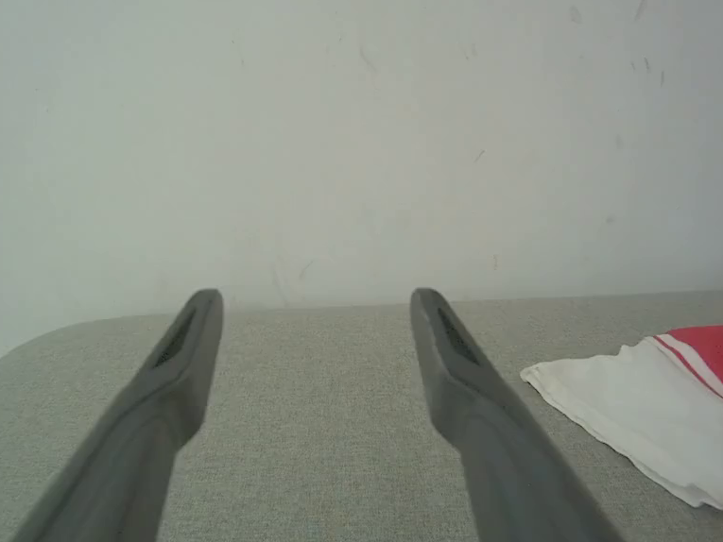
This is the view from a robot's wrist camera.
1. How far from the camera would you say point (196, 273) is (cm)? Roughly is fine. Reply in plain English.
56 centimetres, roughly.
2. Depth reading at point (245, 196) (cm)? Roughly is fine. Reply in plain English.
Estimated at 51 centimetres.
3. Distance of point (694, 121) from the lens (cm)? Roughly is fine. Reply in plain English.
It's about 49 centimetres away.
